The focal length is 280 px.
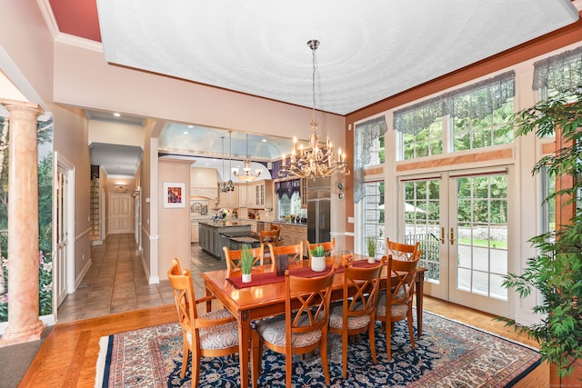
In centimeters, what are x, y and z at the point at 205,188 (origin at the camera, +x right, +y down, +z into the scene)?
(-326, -21, 1055)

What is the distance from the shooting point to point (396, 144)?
4.66 meters

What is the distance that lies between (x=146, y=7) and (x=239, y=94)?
6.53 feet

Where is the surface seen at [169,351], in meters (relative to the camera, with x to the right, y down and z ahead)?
(-1.19, 1.55, 2.73)

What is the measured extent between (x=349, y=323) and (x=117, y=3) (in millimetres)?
3434

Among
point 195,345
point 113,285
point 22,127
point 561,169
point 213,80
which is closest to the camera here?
point 561,169

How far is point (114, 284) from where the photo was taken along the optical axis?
495 centimetres

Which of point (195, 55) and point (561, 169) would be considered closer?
point (561, 169)

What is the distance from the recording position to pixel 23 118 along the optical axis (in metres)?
2.95

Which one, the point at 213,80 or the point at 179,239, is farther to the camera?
the point at 179,239

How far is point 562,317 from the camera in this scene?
4.57 feet

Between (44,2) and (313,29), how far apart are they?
2.62 meters

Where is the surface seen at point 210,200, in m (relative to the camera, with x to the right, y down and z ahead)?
(-3.11, 0.25, 10.73)

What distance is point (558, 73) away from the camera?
2908 mm

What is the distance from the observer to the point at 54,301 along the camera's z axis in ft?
11.0

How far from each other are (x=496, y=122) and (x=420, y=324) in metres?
2.67

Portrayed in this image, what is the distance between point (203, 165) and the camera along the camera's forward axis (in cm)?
1020

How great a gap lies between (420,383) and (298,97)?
4.03 metres

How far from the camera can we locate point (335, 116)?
5.54m

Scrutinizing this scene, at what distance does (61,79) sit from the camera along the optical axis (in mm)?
3246

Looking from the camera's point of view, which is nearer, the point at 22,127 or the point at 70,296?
the point at 22,127

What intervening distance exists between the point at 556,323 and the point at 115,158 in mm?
10318

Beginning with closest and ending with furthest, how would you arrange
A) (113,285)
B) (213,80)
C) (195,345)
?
(195,345)
(213,80)
(113,285)
